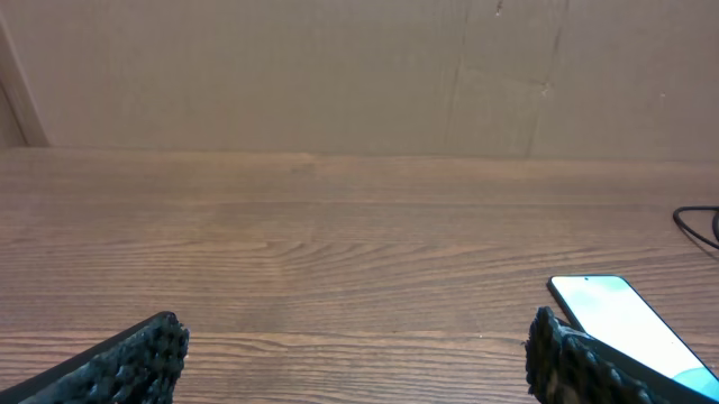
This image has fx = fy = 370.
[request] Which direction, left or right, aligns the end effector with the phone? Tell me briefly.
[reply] Right, judging by the image.
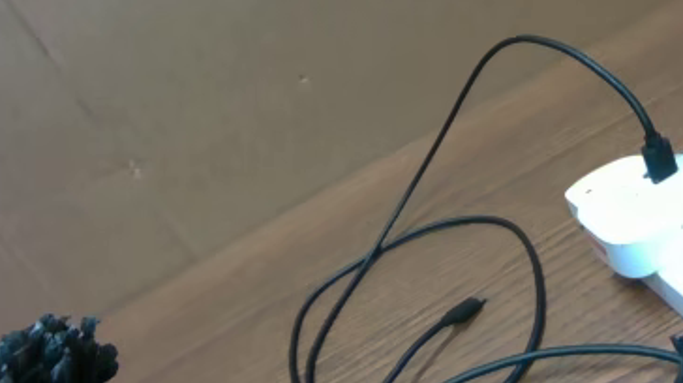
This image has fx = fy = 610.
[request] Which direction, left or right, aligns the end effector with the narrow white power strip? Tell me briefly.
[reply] Right, judging by the image.
